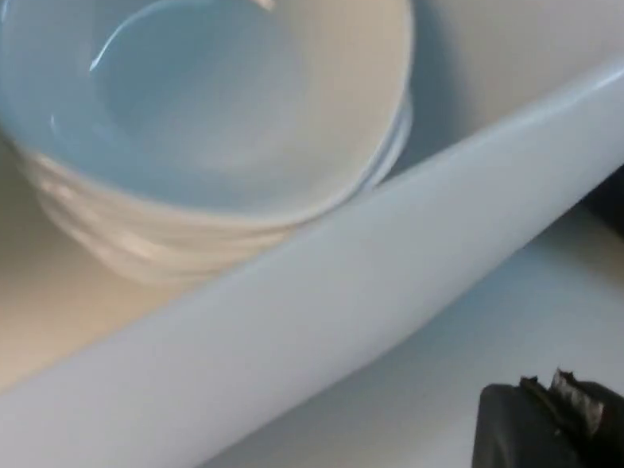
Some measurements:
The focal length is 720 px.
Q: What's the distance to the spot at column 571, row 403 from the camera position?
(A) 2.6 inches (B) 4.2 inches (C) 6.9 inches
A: B
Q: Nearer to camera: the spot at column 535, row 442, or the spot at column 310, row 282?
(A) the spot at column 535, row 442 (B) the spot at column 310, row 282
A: A
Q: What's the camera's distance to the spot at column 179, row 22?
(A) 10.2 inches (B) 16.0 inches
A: A
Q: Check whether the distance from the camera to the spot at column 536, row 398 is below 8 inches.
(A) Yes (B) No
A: A
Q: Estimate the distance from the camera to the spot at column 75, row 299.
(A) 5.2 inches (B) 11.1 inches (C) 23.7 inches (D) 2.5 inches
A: B
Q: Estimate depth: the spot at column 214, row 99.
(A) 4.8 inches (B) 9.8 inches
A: B
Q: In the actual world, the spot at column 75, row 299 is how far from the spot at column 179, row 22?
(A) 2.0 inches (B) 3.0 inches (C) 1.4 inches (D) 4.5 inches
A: D
